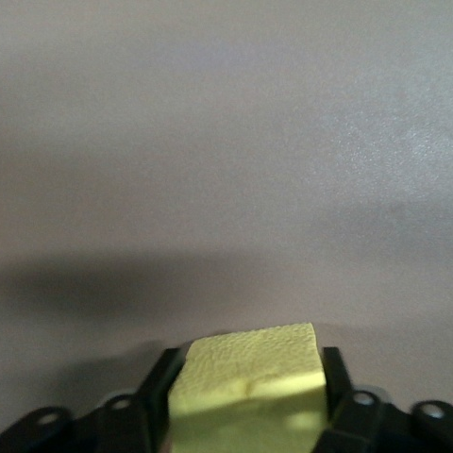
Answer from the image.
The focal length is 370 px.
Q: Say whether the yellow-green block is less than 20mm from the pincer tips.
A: No.
